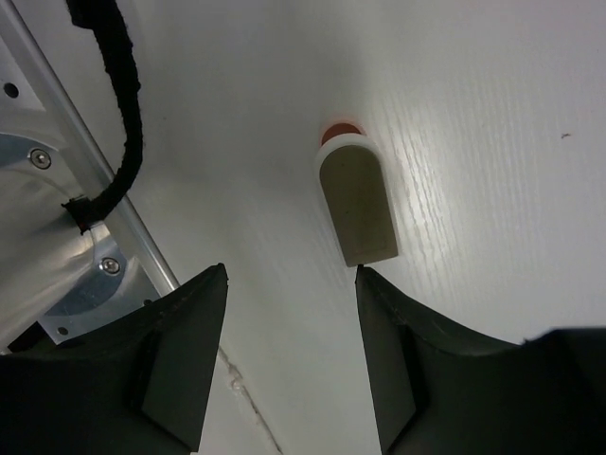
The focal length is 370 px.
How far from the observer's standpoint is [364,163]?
134mm

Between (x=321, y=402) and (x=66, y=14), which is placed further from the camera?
(x=321, y=402)

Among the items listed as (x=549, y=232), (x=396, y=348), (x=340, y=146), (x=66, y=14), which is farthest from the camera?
(x=549, y=232)

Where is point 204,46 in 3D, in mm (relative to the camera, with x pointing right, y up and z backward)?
(-44, 78, -159)

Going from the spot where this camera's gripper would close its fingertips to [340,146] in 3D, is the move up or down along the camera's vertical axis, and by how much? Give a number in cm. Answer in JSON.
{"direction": "up", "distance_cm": 4.7}

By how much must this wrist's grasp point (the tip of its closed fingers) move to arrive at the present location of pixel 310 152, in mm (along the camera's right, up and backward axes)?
(8, 54, -26)

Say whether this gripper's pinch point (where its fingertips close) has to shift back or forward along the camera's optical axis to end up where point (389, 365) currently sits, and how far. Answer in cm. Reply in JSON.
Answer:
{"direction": "back", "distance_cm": 5.7}

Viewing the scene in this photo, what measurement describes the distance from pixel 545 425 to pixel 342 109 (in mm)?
148

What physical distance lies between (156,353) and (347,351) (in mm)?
161

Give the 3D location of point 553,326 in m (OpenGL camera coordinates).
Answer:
(0.141, -0.056, -0.209)

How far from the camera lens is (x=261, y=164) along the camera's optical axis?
17.9 cm

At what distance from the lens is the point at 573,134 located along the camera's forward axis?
6.57 inches

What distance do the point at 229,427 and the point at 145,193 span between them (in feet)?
0.550

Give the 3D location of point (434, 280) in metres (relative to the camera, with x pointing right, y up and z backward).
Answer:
(0.069, -0.028, -0.201)

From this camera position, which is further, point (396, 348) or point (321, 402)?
point (321, 402)

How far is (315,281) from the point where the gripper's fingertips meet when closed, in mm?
57

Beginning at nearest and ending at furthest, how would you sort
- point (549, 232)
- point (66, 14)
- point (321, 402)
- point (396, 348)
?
point (396, 348) → point (66, 14) → point (549, 232) → point (321, 402)

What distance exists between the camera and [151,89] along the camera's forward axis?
6.57 inches

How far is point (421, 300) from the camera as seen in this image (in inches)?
8.13

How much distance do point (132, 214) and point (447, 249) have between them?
16.5 cm

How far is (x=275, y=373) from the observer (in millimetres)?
232

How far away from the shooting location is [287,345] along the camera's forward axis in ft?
0.732

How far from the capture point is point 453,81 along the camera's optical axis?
0.160 m

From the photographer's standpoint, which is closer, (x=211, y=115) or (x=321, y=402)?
(x=211, y=115)

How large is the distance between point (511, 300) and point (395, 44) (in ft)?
0.485

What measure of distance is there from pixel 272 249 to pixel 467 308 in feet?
0.373

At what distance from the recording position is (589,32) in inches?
5.93
